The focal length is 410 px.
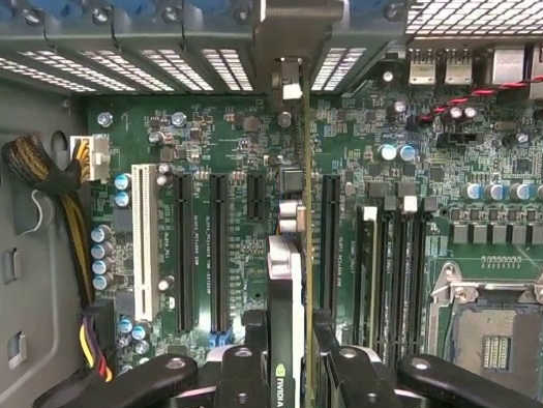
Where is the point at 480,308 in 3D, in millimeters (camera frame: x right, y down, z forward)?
(117, 58, 229)

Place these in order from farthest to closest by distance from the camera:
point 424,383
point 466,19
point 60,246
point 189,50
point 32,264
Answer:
point 60,246 > point 32,264 > point 466,19 > point 189,50 > point 424,383

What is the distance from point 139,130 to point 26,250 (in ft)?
0.277

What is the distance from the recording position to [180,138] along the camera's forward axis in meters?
0.227

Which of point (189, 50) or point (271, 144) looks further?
point (271, 144)

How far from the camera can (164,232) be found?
9.11 inches

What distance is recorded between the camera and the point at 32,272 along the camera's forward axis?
0.192 m

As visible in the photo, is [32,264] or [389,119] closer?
[32,264]

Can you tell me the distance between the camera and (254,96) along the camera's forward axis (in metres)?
0.223

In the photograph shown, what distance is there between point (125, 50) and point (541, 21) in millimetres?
160

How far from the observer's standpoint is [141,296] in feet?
0.734

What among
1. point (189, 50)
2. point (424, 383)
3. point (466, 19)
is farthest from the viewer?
point (466, 19)

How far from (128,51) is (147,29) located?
1.9 cm

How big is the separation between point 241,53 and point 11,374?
16.9cm

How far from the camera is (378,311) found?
23.1 centimetres

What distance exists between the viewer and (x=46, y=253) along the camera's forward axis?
20.2 cm

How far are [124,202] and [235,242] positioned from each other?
6.5cm

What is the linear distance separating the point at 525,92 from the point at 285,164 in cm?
12.2

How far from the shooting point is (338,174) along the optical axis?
8.91 inches

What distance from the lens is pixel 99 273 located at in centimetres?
22.9

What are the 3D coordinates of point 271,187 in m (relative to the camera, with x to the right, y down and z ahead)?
(0.000, -0.009, 0.228)

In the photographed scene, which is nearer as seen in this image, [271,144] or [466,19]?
[466,19]

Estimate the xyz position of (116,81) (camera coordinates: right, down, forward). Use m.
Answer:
(-0.072, -0.057, 0.185)
